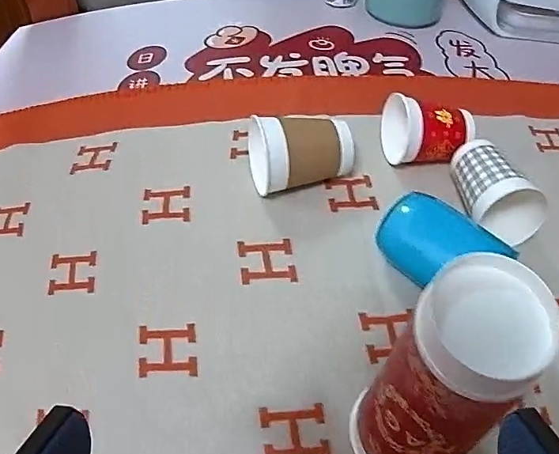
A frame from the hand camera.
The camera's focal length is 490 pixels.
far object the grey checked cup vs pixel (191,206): pixel (191,206)
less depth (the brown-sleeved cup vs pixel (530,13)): the brown-sleeved cup
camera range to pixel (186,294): 0.419m
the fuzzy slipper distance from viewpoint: can't see any fuzzy slipper
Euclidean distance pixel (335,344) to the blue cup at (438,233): 0.124m
